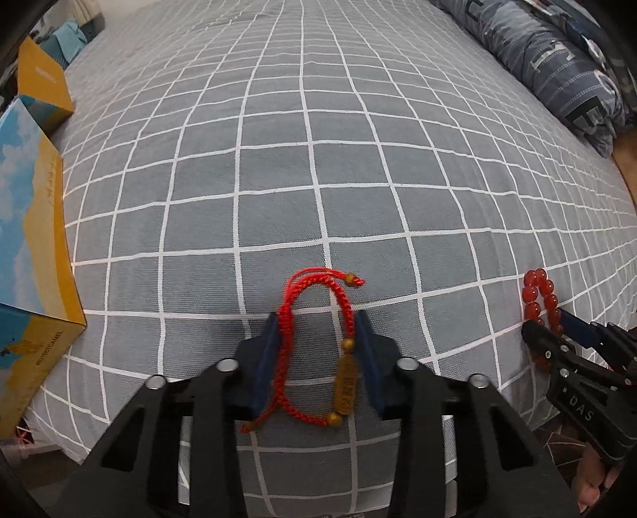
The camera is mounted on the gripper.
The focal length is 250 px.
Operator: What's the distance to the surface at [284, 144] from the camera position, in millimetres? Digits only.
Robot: 152
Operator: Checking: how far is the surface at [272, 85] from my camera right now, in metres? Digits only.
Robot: 0.180
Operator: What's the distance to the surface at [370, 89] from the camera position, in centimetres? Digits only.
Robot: 18.7
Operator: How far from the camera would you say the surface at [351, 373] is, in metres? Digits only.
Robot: 0.106
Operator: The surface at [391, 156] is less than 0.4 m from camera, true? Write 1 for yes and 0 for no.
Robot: 1
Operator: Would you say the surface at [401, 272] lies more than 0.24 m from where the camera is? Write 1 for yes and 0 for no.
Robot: 0
